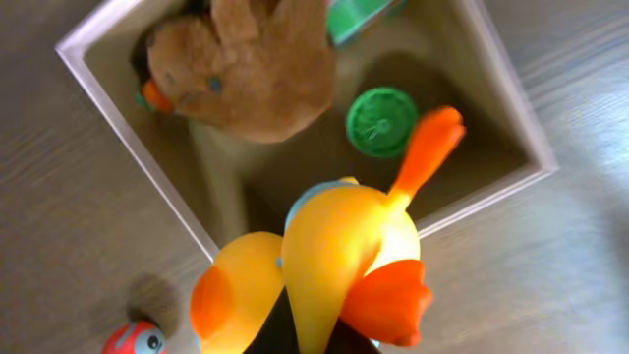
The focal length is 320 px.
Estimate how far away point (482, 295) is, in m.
0.285
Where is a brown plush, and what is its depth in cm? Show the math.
Location: (254, 47)
Endpoints: (151, 71), (334, 71)
Span in the image = 334 - 151 = 183 px
Real span ≈ 10.5 cm
Depth = focal length * real span / span in the image = 320 * 10.5 / 183 = 18.4 cm
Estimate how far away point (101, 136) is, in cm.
29.3
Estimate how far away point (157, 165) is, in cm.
18.6
